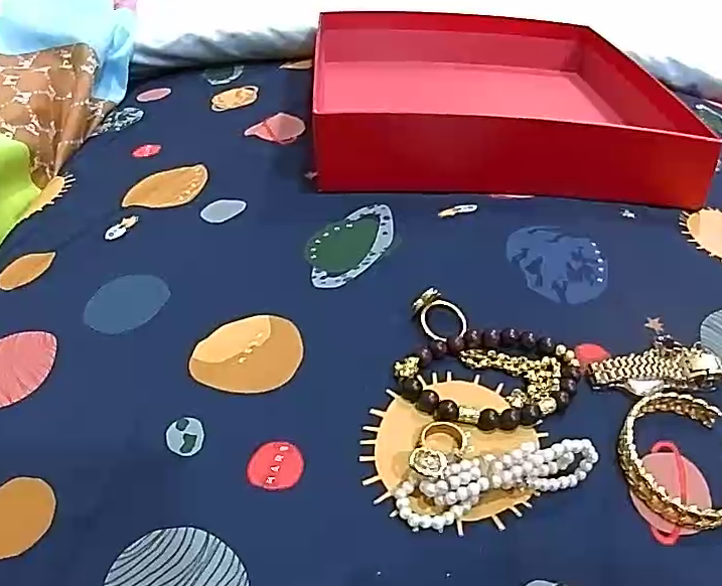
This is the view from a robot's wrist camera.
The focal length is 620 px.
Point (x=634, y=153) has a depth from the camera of 32.5 cm.
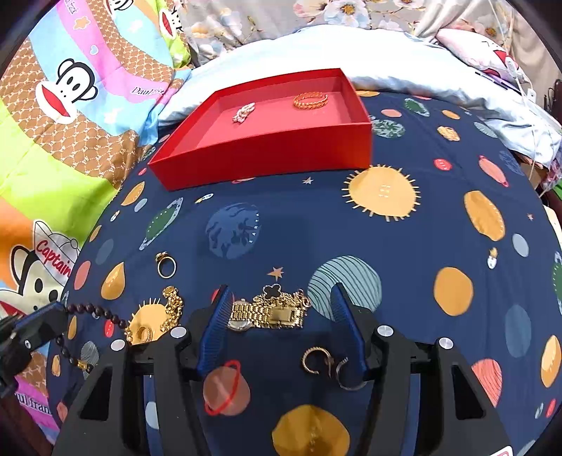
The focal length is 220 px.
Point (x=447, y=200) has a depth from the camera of 15.2 cm.
